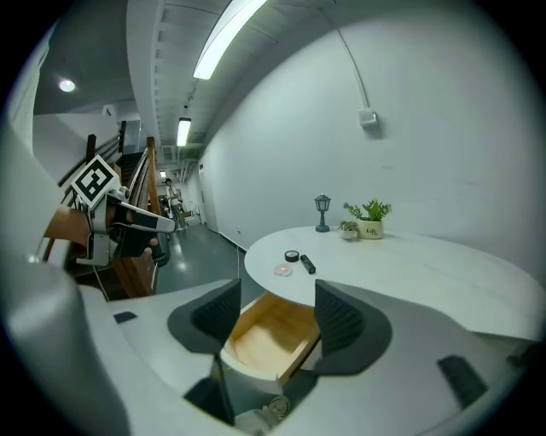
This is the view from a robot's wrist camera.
Q1. Which is nearer to us in this shot, the black tube located at <307, 266> or the spot at <291, 218>?
A1. The black tube located at <307, 266>

Q2. 0.8 m — is the round black compact located at <292, 255> closer than that to the camera? Reply YES or NO.
A2. YES

Q3. What's the z-distance of the spot at <281, 165> from the camera?
A3. 1.062 m

